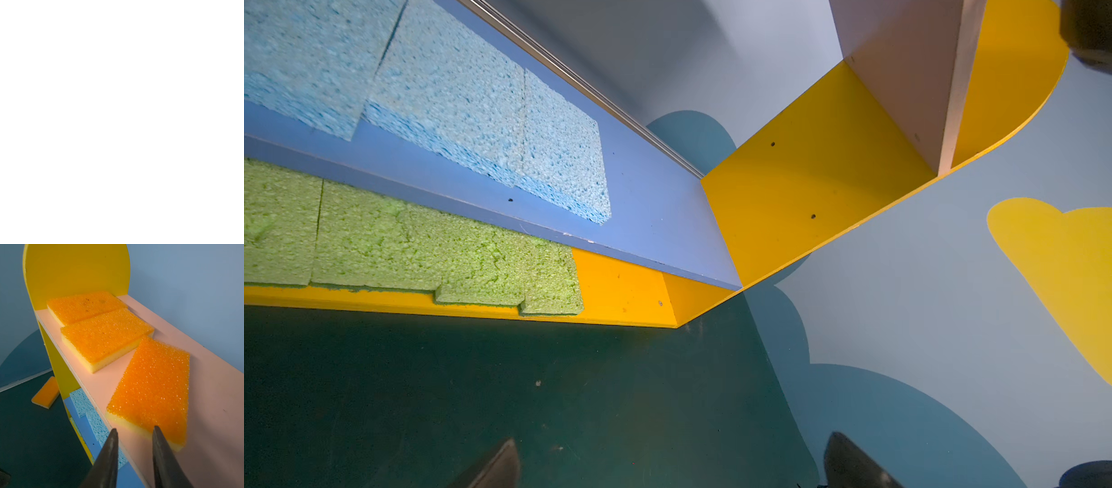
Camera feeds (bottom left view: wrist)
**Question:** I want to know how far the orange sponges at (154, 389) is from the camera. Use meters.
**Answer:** 0.137 m

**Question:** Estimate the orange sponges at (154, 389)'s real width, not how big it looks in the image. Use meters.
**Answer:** 0.069 m

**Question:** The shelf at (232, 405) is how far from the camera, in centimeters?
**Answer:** 16.5 cm

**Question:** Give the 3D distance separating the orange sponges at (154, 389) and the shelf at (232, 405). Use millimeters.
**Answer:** 104 mm

